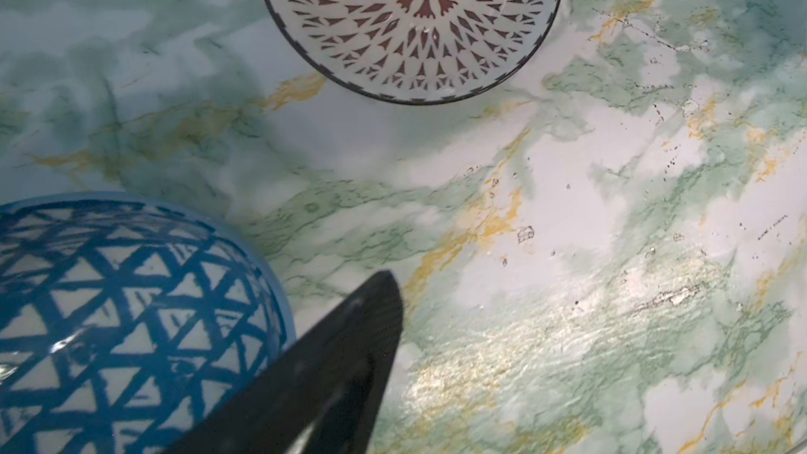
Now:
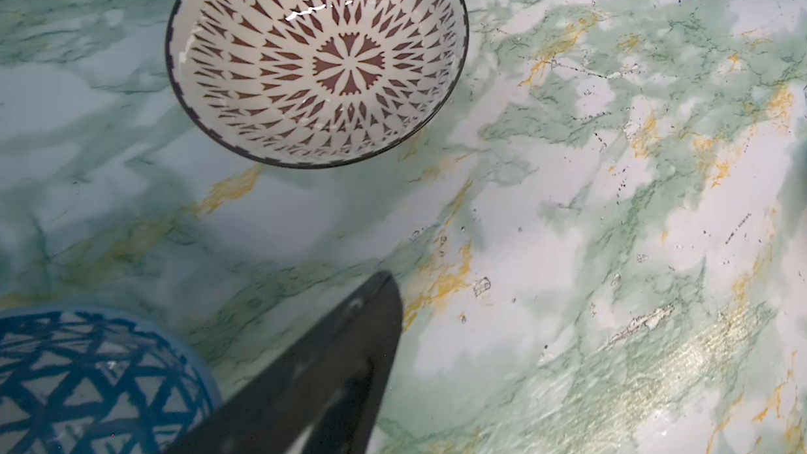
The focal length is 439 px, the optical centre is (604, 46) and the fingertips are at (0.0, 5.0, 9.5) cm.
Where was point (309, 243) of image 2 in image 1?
[368, 160]
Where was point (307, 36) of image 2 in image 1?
out of view
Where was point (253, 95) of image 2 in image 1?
[331, 1]
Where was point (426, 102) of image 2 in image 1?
[505, 47]
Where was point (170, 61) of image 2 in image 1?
out of view
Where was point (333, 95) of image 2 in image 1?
[408, 14]
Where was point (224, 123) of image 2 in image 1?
[307, 34]
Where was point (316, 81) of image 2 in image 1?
out of view
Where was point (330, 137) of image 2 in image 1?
[403, 62]
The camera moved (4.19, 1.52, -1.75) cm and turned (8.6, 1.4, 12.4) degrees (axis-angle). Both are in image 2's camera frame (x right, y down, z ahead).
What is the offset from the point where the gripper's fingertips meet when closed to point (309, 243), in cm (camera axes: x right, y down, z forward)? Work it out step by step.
Same point in image 1: (368, 160)
Lens distortion: small
With the camera's turn undone = (368, 160) rotated by (-8.6, -1.4, -12.4) degrees = (379, 290)
Parallax in x = 379 - 309 = 70 px
Pixels from centre = 379 - 604 = -225 px
Depth = (focal length · move right - pixels from centre · move ahead) / parallax = (439 · 4.19 - (-225) · (-1.75)) / 70 = (1839.41 - 393.75) / 70 = 1445.66 / 70 = 20.7 cm
Right of the camera ≈ -14.0 cm
Down from the camera ≈ 8.7 cm
From the fingertips = (right, down, depth) - fingertips = (-14.0, 8.7, 20.7) - (0.0, 5.0, 9.5) = (-14.0, 3.7, 11.2) cm
Between the fingers? no
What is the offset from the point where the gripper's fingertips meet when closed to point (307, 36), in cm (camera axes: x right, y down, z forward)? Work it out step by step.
Same point in image 1: out of view, so can't triangulate
Estimated depth ≈ 23.0 cm
Right of the camera = (x - centre x) · depth / focal length = (307 - 604) · 23.0 / 439 = -15.6 cm
Down from the camera = (y - centre y) · depth / focal length = (36 - 46) · 23.0 / 439 = -0.5 cm
From the fingertips = (right, down, depth) - fingertips = (-15.6, -0.5, 23.0) - (0.0, 5.0, 9.5) = (-15.6, -5.5, 13.5) cm
Between the fingers? no
